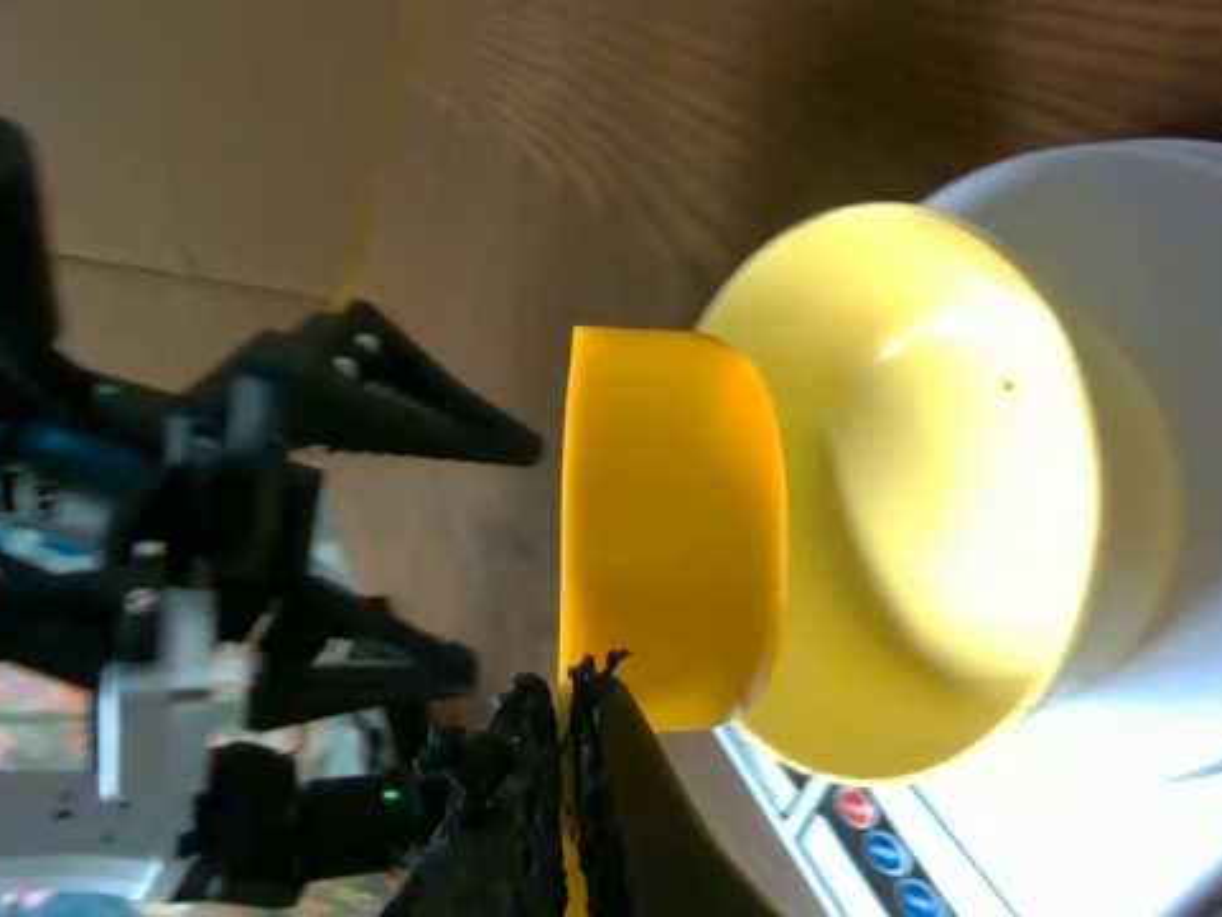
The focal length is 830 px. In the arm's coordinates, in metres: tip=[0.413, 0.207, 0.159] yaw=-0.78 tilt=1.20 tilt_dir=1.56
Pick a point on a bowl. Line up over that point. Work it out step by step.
Bowl: at (981, 457)
Going straight down, the gripper lands at: (1153, 742)
Gap right in the picture ~ -0.017 m
Gap up in the picture ~ 0.060 m
Picture right, in the arm's axes = (cos(yaw), sin(yaw)) = (cos(-0.78), sin(-0.78)) = (0.711, -0.703)
Picture up, in the arm's axes = (-sin(yaw), cos(yaw)) = (0.703, 0.711)
Move = gap right * picture right + gap up * picture up = -0.017 * (0.711, -0.703) + 0.060 * (0.703, 0.711) = (0.030, 0.055) m
Goal = tip + move = (0.413, 0.207) + (0.030, 0.055) = (0.443, 0.262) m
Length of the move = sqrt(0.030**2 + 0.055**2) = 0.063 m
Lined up before the move (within 0.02 m)? 0.063 >= 0.02, so no
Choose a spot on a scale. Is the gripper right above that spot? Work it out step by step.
Scale: at (1116, 811)
Going straight down, the gripper lands at: (1153, 742)
Gap right in the picture ~ -0.016 m
Gap up in the picture ~ -0.015 m
Picture right, in the arm's axes = (cos(yaw), sin(yaw)) = (cos(-0.78), sin(-0.78)) = (0.711, -0.703)
Picture up, in the arm's axes = (-sin(yaw), cos(yaw)) = (0.703, 0.711)
Move = gap right * picture right + gap up * picture up = -0.016 * (0.711, -0.703) + (-0.015) * (0.703, 0.711) = (-0.022, 0.001) m
Goal = tip + move = (0.413, 0.207) + (-0.022, 0.001) = (0.391, 0.208) m
Length of the move = sqrt((-0.022)**2 + 0.001**2) = 0.022 m
Lined up (within 0.02 m)? 0.022 >= 0.02, so no
